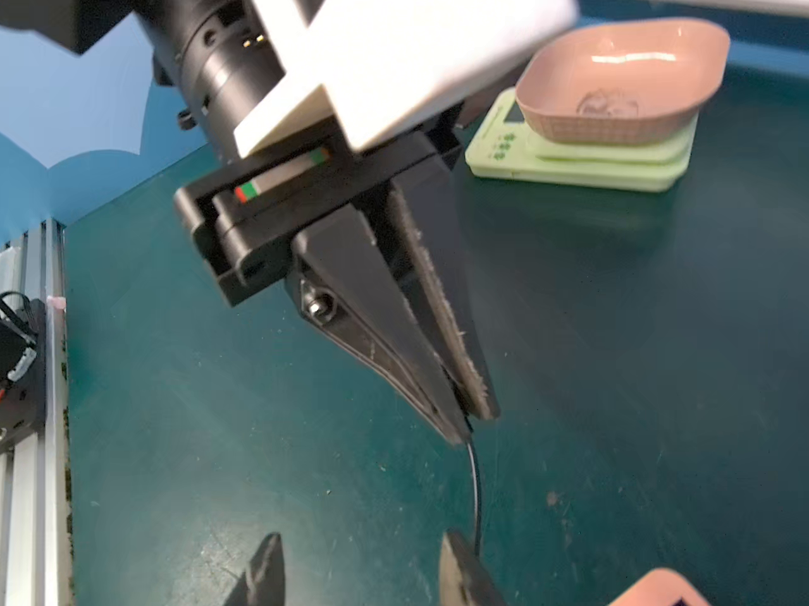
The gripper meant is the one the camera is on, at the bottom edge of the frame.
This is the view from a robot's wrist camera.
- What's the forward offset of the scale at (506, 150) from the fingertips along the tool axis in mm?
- 389 mm
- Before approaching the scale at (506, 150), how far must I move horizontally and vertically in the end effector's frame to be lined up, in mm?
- right: 149 mm, then up: 40 mm
